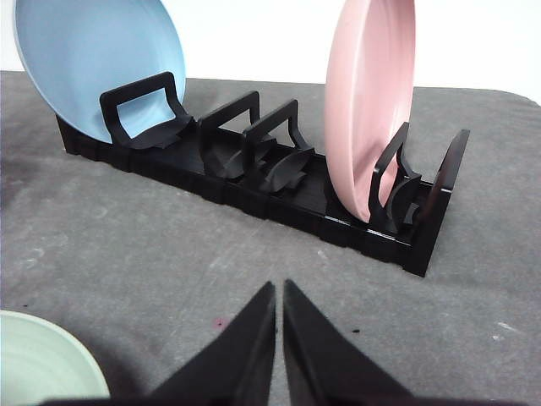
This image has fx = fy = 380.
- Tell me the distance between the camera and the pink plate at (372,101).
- Approx. 14.0 inches.
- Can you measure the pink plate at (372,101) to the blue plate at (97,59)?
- Approx. 11.7 inches.
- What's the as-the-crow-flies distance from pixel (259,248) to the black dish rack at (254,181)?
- Approx. 2.8 inches.
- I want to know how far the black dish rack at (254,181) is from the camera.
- Approx. 14.0 inches.
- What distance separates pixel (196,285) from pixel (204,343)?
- Approx. 2.0 inches.
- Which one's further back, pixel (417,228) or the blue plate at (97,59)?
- The blue plate at (97,59).
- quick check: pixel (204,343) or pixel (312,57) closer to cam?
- Pixel (204,343).
